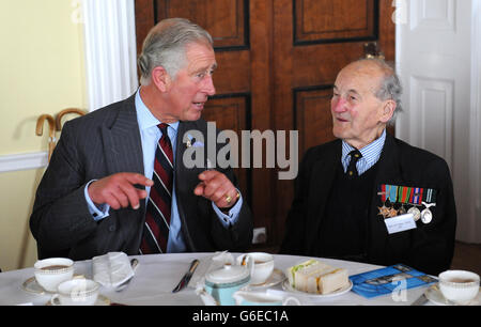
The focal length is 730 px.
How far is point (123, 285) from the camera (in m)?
1.86
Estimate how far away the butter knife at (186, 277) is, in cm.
186.7
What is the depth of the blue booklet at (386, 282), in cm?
180.4
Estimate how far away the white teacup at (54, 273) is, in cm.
175.5
